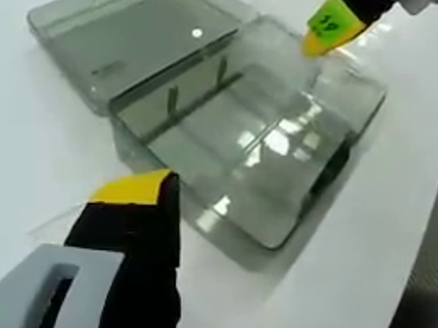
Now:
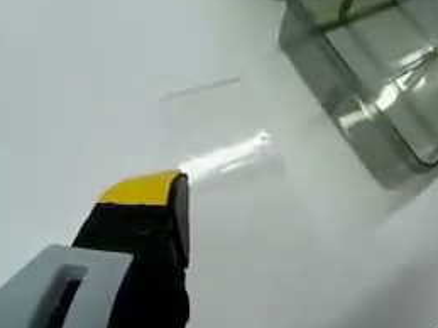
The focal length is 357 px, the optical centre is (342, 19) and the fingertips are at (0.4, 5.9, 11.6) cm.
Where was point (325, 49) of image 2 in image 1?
[153, 159]
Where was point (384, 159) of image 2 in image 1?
[243, 248]
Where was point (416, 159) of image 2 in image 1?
[263, 246]
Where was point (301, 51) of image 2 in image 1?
[137, 163]
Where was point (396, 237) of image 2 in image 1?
[277, 316]
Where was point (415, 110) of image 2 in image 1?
[263, 191]
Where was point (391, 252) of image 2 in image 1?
out of view
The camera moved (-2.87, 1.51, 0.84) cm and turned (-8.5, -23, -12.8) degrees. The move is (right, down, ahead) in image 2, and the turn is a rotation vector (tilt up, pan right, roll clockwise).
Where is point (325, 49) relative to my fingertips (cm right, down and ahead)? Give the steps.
In image 1: (153, 159)
Lens distortion: too large to triangulate
Depth: about 16.7 cm
Right of the camera = (x - centre x) * depth / focal length = (325 - 342) * 16.7 / 357 = -0.8 cm
Down from the camera = (y - centre y) * depth / focal length = (49 - 19) * 16.7 / 357 = 1.4 cm
Offset = (right, down, depth) - fingertips = (-0.8, 1.4, 16.7) - (0.4, 5.9, 11.6) = (-1.2, -4.5, 5.1) cm
Between the fingers? no
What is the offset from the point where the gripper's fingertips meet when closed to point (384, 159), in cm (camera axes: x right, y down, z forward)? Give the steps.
In image 1: (243, 248)
Lens distortion: too large to triangulate
Depth: about 15.7 cm
Right of the camera: about 2.0 cm
Down from the camera: about 6.6 cm
Offset = (right, down, depth) - fingertips = (2.0, 6.6, 15.7) - (0.4, 5.9, 11.6) = (1.6, 0.7, 4.1) cm
Between the fingers? no
